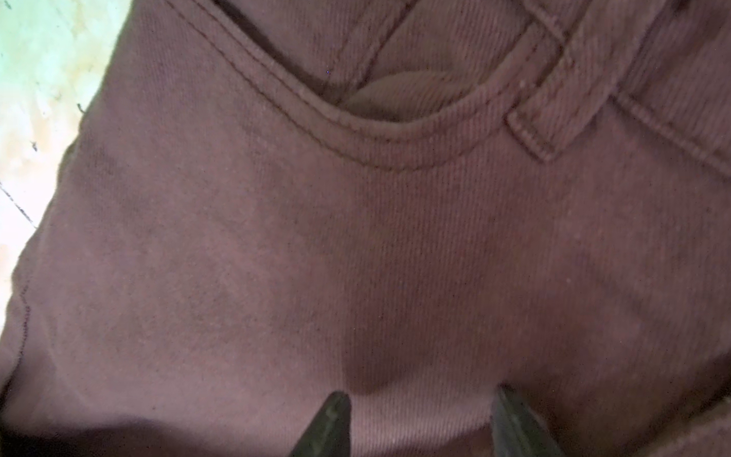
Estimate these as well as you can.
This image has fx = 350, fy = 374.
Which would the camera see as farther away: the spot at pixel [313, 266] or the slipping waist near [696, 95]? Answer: spot at pixel [313, 266]
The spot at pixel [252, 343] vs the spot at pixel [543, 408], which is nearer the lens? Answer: spot at pixel [543, 408]
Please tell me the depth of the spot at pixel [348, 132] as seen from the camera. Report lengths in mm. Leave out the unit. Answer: 99
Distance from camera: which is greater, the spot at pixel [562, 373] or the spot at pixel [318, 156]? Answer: spot at pixel [318, 156]
